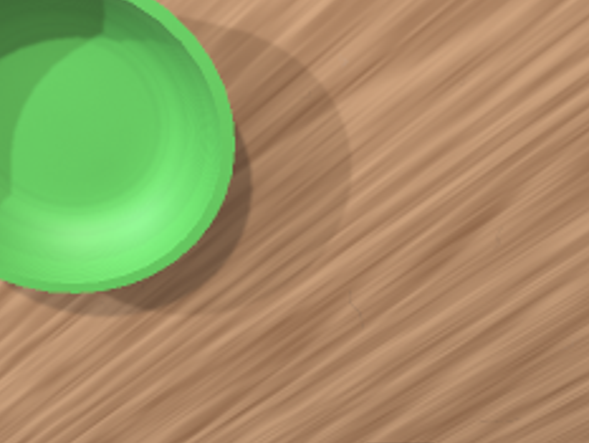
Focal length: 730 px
(1) the surface at [494, 206] or the surface at [294, 41] nearer to camera
Tell me briefly.
Solution: It's the surface at [294, 41].
(2) From where this photo was taken, how far away is the surface at [375, 424]? Tell me briefly.
Solution: Roughly 24.3 centimeters.
(3) Find the real distance, not the image one, between the bowl located at [56, 127] and the surface at [294, 41]. Tell me briefly.
Solution: Approximately 6.1 centimeters.
(4) Length of the straight line joining the surface at [458, 99] and the surface at [8, 112]? Tell me briefly.
Solution: About 11.1 centimeters.
(5) How far away does the surface at [458, 99] sit from the point where this was shot? Tell me briefly.
Solution: Maybe 19.0 centimeters.
(6) depth of the bowl located at [56, 127]
Tell me briefly.
Solution: 17.5 centimeters, roughly.
(7) Report the point-to-point distance between the surface at [56, 150] and the surface at [274, 115]. Tell me briefly.
Solution: My estimate is 5.5 centimeters.
(8) If I'm looking through this camera, how far away is the surface at [8, 112]? Tell me briefly.
Solution: About 17.2 centimeters from the camera.
